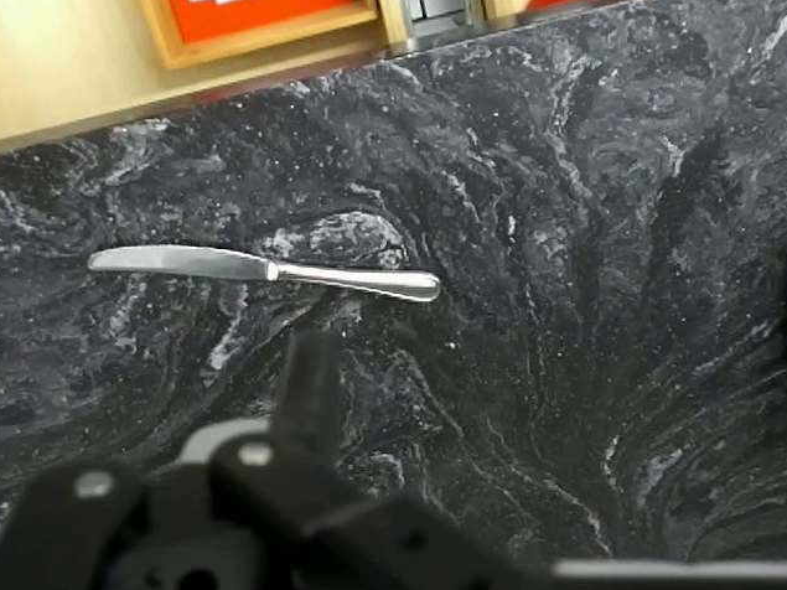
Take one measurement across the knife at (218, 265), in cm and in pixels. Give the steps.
True span: about 22.7 cm
Edge pixels: (95, 253), (440, 287)
Span in the image = sqrt((440 - 95)^2 + (287 - 253)^2) = 347 px
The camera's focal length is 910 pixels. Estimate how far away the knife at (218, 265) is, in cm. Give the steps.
Depth = focal length * true span / span in the image = 910 * 22.7 / 347 = 59.5 cm
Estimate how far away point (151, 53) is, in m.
0.678
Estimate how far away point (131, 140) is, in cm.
55.1
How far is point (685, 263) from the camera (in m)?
0.651
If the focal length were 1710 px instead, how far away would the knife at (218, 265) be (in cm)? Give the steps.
Depth = focal length * true span / span in the image = 1710 * 22.7 / 347 = 111.9 cm
